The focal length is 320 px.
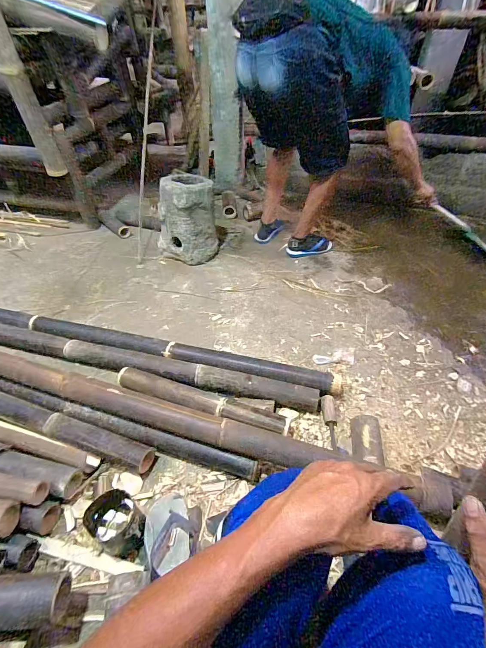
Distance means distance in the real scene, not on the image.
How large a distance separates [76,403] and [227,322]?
585mm

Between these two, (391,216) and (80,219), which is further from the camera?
(80,219)

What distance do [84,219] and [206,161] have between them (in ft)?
2.799

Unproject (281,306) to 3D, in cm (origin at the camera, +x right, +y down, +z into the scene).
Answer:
(16.1, -6.8, 130.4)

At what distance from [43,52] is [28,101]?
19.9cm

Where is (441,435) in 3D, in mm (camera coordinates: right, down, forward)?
(570, 319, 888)

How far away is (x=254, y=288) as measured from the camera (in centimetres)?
140.2

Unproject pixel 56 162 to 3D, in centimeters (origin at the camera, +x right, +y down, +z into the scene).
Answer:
(-86.5, -74.6, 151.5)

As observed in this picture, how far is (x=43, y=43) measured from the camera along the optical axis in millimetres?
1288

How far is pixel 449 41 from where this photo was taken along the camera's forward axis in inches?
74.02

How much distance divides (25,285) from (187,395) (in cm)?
103.1

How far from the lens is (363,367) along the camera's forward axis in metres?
1.069

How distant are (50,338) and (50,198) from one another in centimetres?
107.9

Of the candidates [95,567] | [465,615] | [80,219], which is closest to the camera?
[465,615]

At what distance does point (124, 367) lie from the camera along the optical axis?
1.006m

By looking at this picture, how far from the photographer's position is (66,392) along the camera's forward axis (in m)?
0.906

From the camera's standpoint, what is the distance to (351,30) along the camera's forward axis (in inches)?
39.79

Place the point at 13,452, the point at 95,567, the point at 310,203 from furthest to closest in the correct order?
the point at 310,203
the point at 13,452
the point at 95,567

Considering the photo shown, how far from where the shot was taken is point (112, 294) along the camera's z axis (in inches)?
56.22

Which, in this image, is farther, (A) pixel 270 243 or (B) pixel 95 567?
(A) pixel 270 243

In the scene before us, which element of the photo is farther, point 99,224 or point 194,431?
point 99,224

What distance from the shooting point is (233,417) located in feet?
2.880

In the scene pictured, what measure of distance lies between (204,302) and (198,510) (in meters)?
0.793
